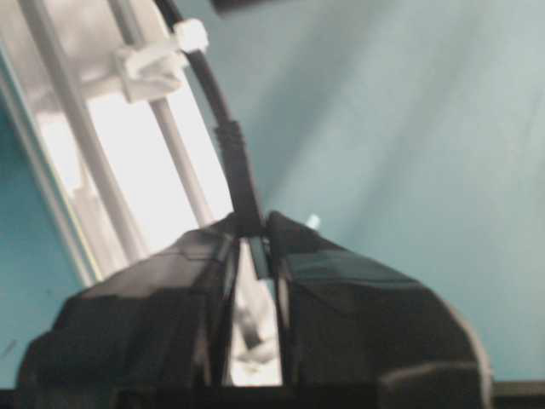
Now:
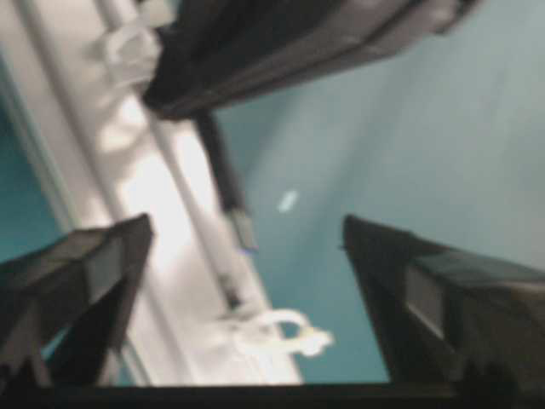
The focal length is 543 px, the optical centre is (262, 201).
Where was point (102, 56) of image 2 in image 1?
[121, 69]
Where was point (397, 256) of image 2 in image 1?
on the gripper
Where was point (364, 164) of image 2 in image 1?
[391, 186]
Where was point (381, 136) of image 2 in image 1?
[410, 157]
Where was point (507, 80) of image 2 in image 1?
[541, 99]
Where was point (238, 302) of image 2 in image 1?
[257, 341]
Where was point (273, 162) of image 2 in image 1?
[297, 183]
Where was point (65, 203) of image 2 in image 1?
[74, 230]
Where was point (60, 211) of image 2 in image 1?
[68, 237]
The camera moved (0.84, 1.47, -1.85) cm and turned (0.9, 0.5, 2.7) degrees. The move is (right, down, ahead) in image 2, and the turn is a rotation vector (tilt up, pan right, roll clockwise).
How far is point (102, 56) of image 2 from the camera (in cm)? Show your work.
Match in image 1: (121, 69)
Lens distortion: small
With the camera's turn undone = (121, 69) rotated by (-0.9, -0.5, -2.7) degrees = (111, 85)
Disparity in y = 85 - 56 = 29 px
Pixels from centre = 85 - 201 = -116 px
Depth = (focal length * move down - pixels from centre * move ahead) / disparity = (543 * 1.47 - (-116) * (-1.85)) / 29 = (798.21 - 214.6) / 29 = 583.61 / 29 = 20.1 cm
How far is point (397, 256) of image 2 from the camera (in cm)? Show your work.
Match in image 1: it moves with the camera, so can't triangulate
Depth by eye ≈ 12.6 cm
